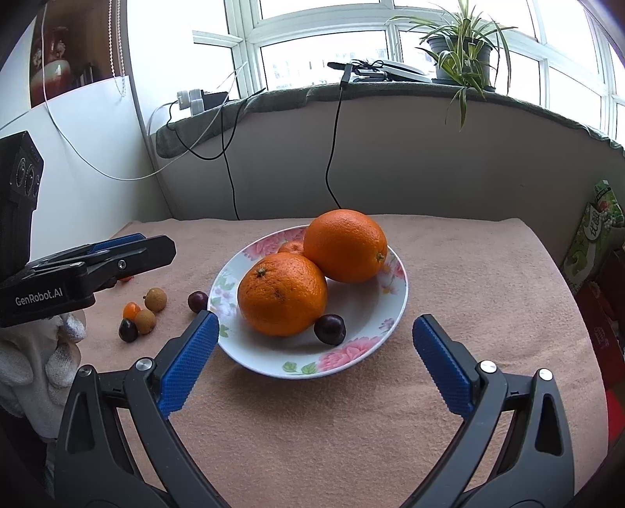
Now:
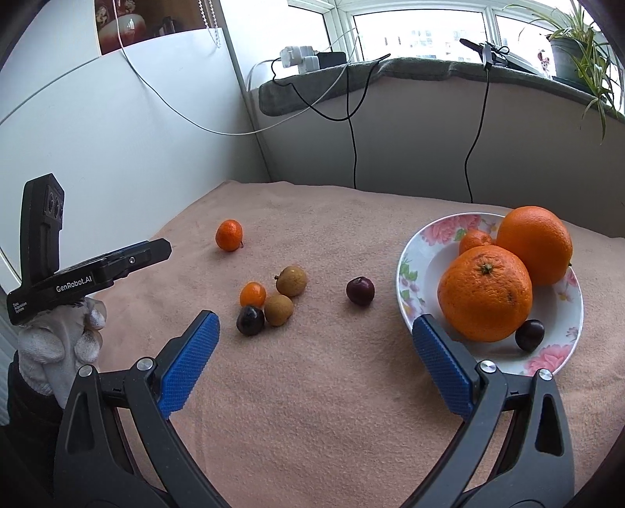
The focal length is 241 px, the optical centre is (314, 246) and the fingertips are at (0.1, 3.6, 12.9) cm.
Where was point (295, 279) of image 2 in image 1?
[154, 297]
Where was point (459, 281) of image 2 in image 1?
[241, 285]
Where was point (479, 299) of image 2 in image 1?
[250, 298]
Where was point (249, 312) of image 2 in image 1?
[124, 323]
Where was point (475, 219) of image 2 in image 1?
[300, 231]
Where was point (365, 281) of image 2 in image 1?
[201, 294]
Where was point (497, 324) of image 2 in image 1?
[274, 319]
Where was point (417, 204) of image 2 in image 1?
[265, 226]
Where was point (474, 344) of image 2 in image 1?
[275, 339]
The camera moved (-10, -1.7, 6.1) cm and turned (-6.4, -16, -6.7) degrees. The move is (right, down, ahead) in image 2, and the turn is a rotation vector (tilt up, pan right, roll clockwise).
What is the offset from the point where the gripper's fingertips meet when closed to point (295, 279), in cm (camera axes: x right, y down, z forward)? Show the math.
In image 1: (154, 297)
Lens distortion: too large to triangulate
Depth by eye ≈ 21.8 cm
Right of the camera = (x - centre x) × depth / focal length = (295 - 314) × 21.8 / 241 = -1.7 cm
Down from the camera = (y - centre y) × depth / focal length = (279 - 246) × 21.8 / 241 = 3.0 cm
Offset = (right, down, depth) - fingertips = (-1.7, 3.0, 21.8) - (0.1, 3.6, 12.9) = (-1.8, -0.6, 8.9) cm
Would closing now pinch that exact spot? no
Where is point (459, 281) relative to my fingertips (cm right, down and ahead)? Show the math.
In image 1: (241, 285)
Lens distortion: too large to triangulate
Depth by eye ≈ 13.4 cm
Right of the camera ≈ 9.4 cm
Down from the camera ≈ 2.3 cm
Offset = (right, down, depth) - fingertips = (9.4, 2.3, 13.4) - (0.1, 3.6, 12.9) = (9.3, -1.3, 0.5) cm
Would closing now pinch that exact spot? no
